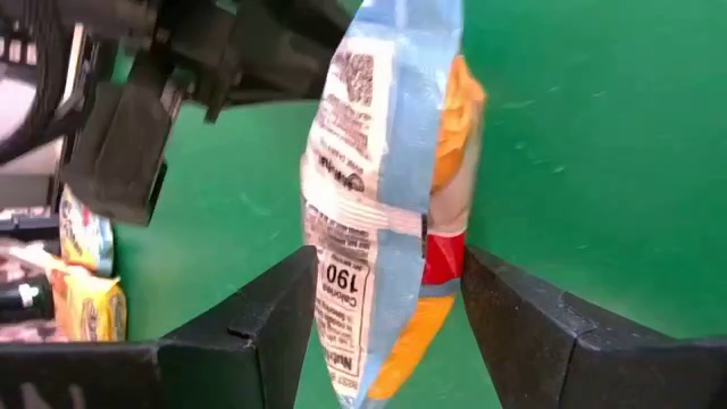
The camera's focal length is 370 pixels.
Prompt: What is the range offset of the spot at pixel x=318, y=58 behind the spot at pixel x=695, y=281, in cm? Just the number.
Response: 4.8

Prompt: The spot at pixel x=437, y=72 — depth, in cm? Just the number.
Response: 8.5

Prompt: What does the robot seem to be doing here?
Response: Gripping a snack packet

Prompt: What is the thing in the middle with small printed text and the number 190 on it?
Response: A food packet with a nutrition label

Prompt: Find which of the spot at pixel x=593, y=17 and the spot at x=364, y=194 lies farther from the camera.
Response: spot at pixel x=593, y=17

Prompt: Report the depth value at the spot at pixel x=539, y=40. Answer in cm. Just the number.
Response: 13.5

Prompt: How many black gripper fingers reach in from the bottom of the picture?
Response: Two

